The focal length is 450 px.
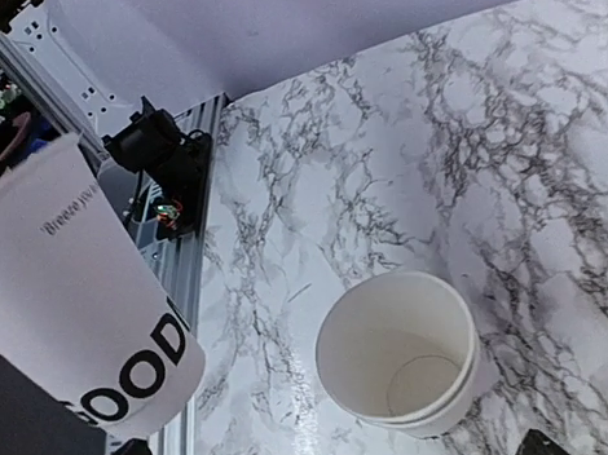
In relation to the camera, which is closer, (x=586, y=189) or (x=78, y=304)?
(x=78, y=304)

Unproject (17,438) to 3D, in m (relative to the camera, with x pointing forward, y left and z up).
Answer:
(0.483, 0.402, -0.285)

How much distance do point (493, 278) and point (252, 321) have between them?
23.3 centimetres

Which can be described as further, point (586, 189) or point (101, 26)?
point (101, 26)

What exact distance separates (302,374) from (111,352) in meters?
0.250

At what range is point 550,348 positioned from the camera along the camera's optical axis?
29.8 cm

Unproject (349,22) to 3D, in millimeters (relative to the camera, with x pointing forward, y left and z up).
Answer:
(686, -72, 340)

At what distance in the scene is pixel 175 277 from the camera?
0.528 meters

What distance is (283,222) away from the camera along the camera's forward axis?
504 millimetres

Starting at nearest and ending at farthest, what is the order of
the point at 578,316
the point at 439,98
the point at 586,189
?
the point at 578,316, the point at 586,189, the point at 439,98

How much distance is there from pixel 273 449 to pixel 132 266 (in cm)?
25.1

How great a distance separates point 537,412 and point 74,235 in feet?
1.021

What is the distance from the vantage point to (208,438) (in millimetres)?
375

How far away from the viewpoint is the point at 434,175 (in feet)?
1.491

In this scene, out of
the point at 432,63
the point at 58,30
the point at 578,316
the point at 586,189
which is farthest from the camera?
the point at 432,63

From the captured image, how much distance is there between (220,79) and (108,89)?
309 mm

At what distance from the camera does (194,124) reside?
74.9 cm

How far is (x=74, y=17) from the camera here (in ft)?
2.127

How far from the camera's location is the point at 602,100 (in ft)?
1.365

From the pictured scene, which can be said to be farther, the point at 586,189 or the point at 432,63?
the point at 432,63

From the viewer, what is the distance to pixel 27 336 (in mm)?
134

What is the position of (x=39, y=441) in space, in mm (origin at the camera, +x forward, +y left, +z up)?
(463, 347, -271)

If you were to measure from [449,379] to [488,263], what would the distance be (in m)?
0.110
